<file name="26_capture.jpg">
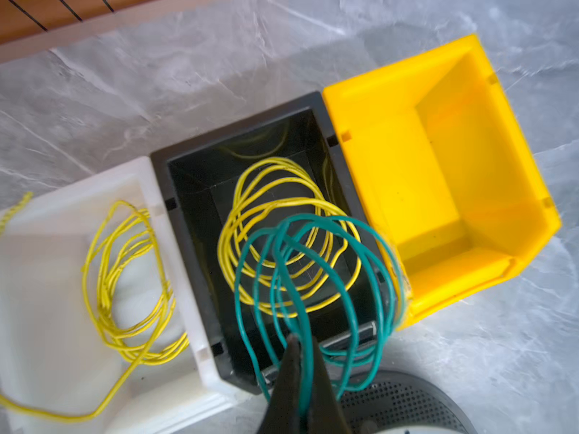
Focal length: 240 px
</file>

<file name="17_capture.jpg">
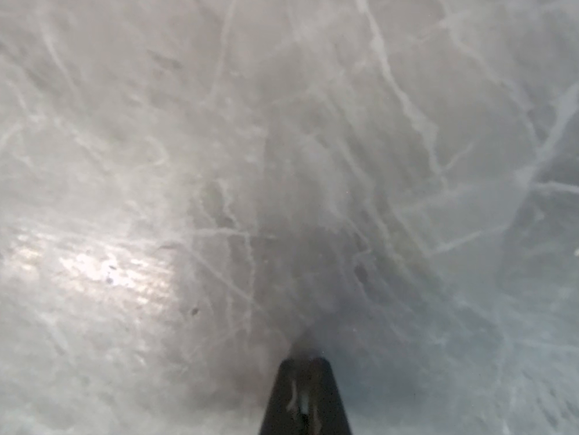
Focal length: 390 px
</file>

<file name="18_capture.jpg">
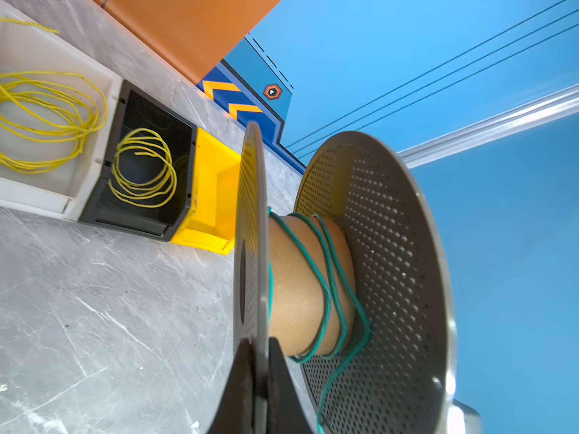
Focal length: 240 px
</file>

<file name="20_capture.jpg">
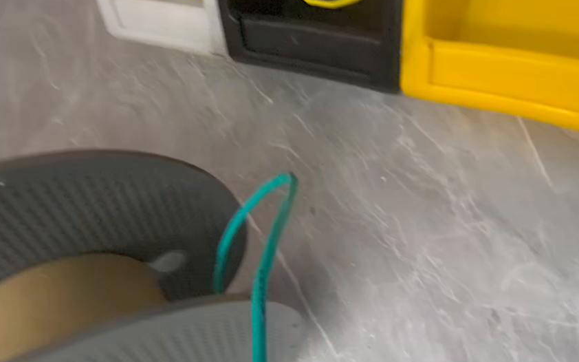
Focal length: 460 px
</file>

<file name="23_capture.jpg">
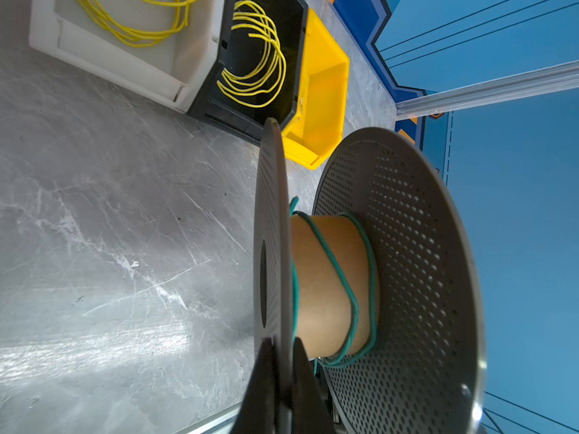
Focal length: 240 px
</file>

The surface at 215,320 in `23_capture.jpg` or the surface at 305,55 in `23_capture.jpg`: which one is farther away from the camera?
surface at 305,55 in `23_capture.jpg`
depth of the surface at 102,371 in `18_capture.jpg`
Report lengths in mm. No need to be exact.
275
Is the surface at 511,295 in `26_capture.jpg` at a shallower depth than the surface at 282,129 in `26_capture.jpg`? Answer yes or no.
no
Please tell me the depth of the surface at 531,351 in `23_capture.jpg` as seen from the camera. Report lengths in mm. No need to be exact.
607
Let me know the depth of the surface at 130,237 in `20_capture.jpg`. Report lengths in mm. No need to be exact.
209
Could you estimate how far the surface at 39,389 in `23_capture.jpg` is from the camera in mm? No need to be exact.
209
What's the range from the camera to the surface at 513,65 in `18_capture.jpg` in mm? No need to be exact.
597
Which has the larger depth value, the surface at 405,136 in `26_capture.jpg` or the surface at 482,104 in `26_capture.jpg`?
surface at 405,136 in `26_capture.jpg`
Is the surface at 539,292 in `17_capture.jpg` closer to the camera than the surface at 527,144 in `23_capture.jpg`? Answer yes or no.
yes
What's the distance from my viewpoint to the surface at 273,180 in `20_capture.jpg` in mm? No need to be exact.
319
